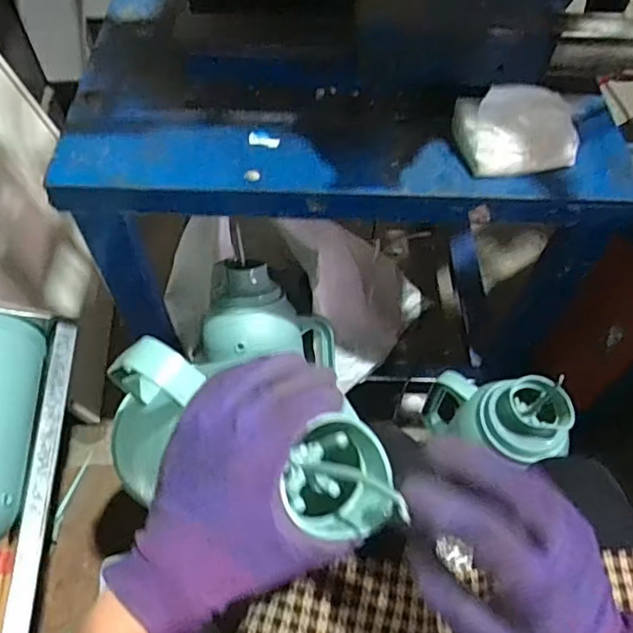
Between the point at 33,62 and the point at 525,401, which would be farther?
the point at 33,62

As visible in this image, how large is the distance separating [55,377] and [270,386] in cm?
56.7

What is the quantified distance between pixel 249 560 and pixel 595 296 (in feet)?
2.87

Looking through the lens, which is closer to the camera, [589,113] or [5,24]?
[589,113]

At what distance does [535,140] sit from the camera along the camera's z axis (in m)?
0.60

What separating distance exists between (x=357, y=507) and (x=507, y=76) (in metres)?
0.49

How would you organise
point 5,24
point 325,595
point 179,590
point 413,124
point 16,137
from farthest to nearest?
point 5,24, point 16,137, point 413,124, point 325,595, point 179,590

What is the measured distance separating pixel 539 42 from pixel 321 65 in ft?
0.81

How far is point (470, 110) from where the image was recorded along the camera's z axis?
610 millimetres

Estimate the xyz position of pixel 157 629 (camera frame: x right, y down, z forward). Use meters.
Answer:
(-0.079, 0.156, 0.277)

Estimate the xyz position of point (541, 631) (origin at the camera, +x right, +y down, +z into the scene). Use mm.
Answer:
(113, 158, 274)

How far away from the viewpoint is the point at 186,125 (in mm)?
654

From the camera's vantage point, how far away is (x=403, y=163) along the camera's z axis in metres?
0.64

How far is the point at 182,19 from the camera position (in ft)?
2.23

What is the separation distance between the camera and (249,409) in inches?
12.36

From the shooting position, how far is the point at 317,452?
1.185 ft

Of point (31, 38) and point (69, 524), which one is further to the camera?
point (31, 38)

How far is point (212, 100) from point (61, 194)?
0.707ft

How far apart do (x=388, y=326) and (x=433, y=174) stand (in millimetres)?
456

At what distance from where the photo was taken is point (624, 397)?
108.0 centimetres

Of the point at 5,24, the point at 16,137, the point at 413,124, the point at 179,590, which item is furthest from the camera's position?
the point at 5,24

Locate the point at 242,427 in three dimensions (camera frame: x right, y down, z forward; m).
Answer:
(-0.041, 0.061, 0.306)

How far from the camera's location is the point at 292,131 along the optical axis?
25.68 inches
